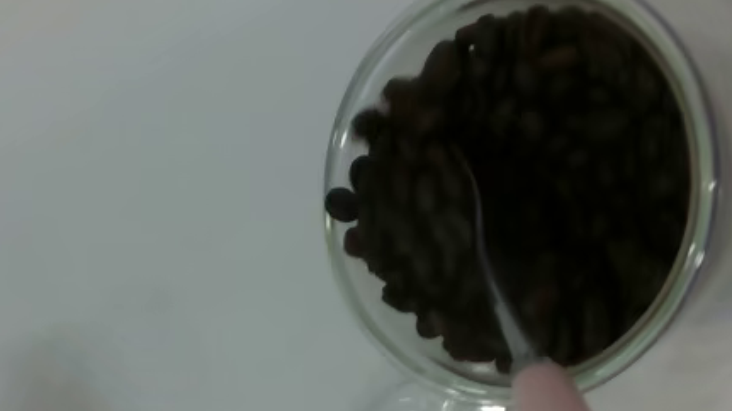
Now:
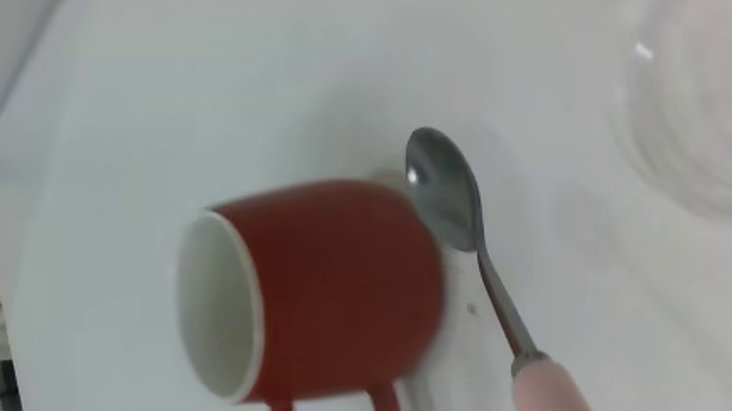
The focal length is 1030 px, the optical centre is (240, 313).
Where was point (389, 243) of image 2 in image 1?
out of view
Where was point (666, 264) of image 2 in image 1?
out of view
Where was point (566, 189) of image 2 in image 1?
out of view
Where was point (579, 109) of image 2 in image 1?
out of view
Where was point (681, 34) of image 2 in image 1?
out of view
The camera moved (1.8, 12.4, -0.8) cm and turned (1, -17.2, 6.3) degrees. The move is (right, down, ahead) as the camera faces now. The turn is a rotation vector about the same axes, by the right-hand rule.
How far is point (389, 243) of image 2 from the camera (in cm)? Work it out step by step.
Match in image 1: out of view, so can't triangulate
Depth: about 40.0 cm
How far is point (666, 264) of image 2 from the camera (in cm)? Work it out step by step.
Match in image 1: out of view, so can't triangulate
Depth: about 32.4 cm
